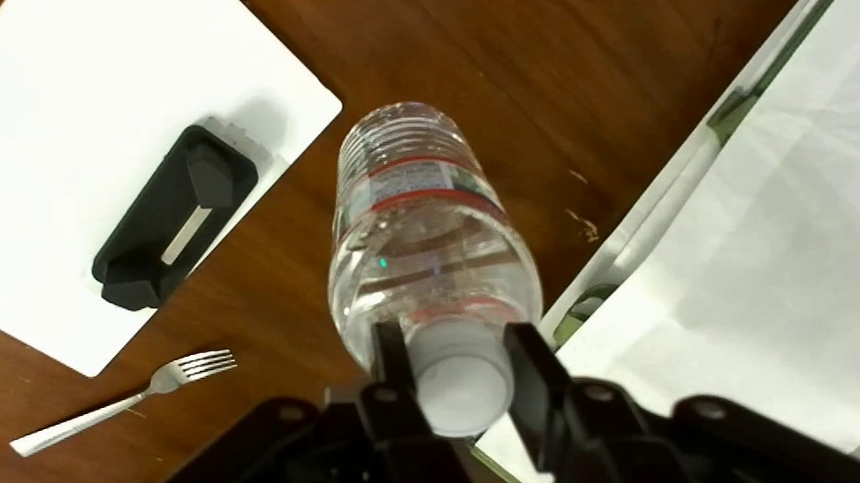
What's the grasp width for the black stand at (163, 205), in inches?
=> It's about 2.5 in across.
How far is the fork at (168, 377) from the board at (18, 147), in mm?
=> I'd say 217 mm.
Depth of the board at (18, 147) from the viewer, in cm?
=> Somewhere near 43.3 cm.
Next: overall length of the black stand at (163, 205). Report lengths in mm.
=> Around 150 mm, longest side.
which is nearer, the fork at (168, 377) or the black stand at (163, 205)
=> The black stand, it seems.
